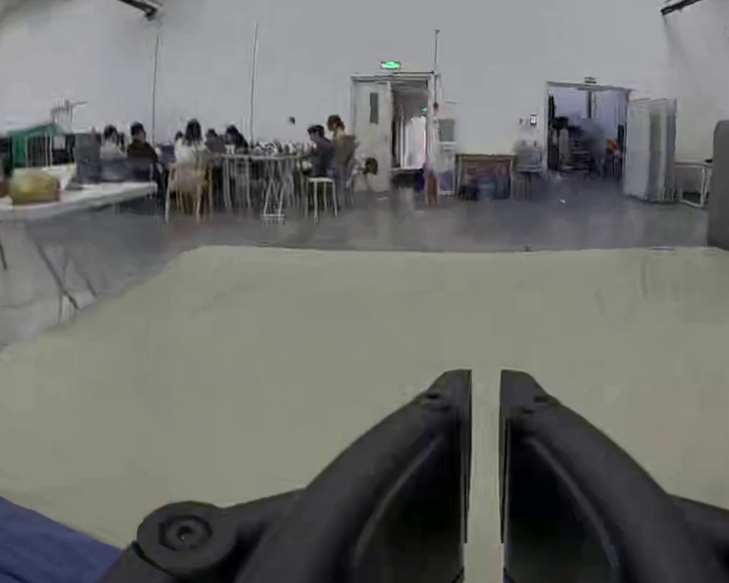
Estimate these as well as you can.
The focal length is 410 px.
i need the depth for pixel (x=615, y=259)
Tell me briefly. Looks like 1.11 m.
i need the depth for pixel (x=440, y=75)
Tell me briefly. Looks like 6.38 m.
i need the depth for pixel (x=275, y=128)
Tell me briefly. Looks like 7.28 m.
